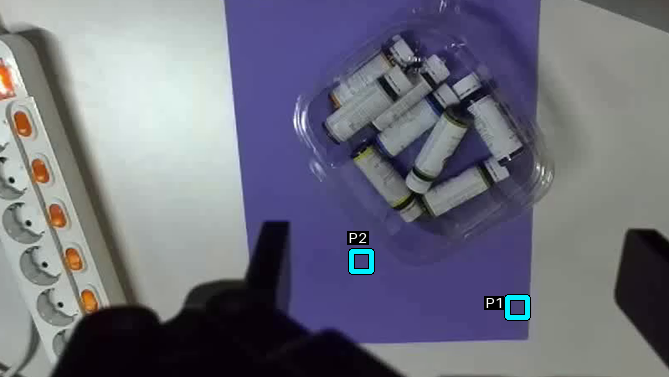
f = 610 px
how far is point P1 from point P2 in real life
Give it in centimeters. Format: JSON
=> {"value_cm": 15}
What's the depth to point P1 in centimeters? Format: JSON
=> {"value_cm": 57}
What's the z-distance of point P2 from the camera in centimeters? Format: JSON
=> {"value_cm": 57}
